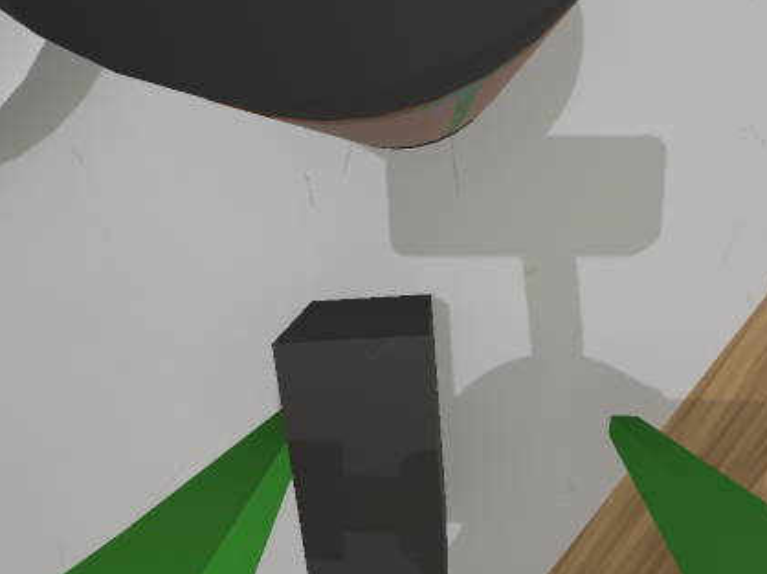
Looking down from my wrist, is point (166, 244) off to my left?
yes

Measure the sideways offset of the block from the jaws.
left by 0.9 in

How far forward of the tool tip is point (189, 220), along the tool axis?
approx. 0.5 in

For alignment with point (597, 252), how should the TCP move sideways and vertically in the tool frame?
right by 1.5 in, up by 1.8 in

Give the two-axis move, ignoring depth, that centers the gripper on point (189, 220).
left by 3.1 in, up by 2.2 in

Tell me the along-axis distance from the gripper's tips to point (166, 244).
approx. 0.5 in

